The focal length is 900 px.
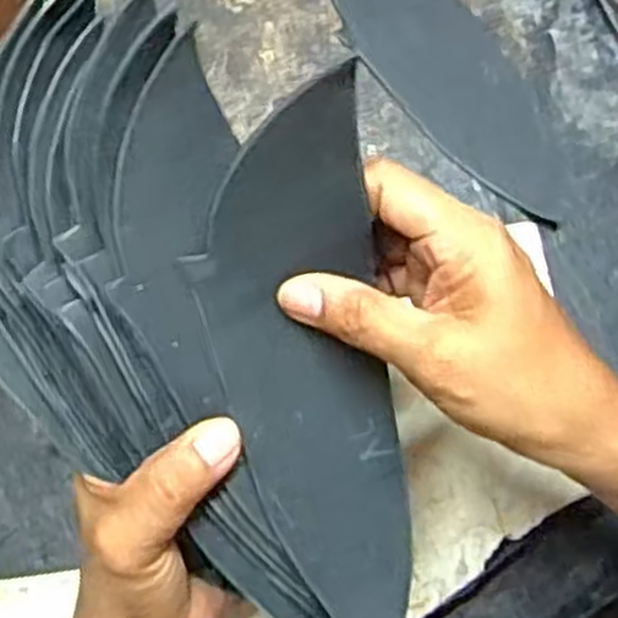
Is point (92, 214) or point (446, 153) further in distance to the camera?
point (446, 153)

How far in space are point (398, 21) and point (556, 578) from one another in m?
0.299

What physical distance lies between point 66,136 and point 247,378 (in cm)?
10.4

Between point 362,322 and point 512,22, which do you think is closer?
point 362,322

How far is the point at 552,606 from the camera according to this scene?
1.414 ft

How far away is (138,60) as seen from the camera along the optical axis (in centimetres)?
27.4

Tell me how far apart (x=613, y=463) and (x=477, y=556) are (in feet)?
0.392

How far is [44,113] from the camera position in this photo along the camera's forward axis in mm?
289

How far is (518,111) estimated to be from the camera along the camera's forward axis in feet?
1.601

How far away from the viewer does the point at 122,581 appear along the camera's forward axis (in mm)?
313

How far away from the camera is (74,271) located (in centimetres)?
29.5

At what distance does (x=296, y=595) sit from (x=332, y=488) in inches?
1.63

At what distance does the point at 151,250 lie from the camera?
297 millimetres

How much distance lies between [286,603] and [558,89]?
1.021 feet

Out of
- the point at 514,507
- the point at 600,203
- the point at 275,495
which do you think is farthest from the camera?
the point at 600,203

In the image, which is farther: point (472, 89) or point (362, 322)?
point (472, 89)

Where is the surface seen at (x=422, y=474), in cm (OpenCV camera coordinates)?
(5.2, 7.5, 42.3)

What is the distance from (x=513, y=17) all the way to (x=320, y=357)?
275 millimetres

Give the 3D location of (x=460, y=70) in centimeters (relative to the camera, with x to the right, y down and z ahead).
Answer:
(8.4, -13.2, 49.1)

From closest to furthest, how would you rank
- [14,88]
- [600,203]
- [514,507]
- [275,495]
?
[14,88], [275,495], [514,507], [600,203]

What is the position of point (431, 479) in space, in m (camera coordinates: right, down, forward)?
(0.056, 0.077, 0.422)

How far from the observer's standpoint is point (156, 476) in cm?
30.4

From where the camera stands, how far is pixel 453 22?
0.498 m
